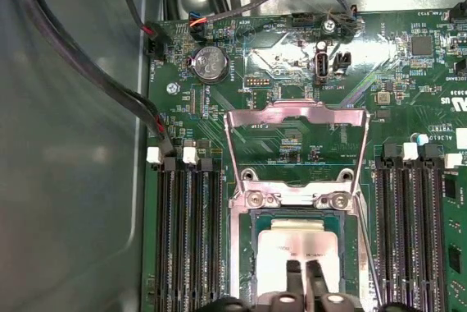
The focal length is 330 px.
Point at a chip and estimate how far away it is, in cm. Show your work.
Pixel: (421, 43)
Opposite edges: (411, 45), (432, 45)
Apparent size = 432 - 411 = 21 px
Real size ≈ 1.1 cm
Distance from the camera = focal length × real size / apparent size = 330 × 1.1 / 21 = 17.3 cm
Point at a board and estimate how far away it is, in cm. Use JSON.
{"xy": [405, 77], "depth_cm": 18.4}
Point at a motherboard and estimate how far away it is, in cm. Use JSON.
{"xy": [355, 145], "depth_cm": 18.2}
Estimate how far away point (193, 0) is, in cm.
21.9
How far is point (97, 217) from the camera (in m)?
0.15
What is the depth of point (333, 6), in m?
0.20
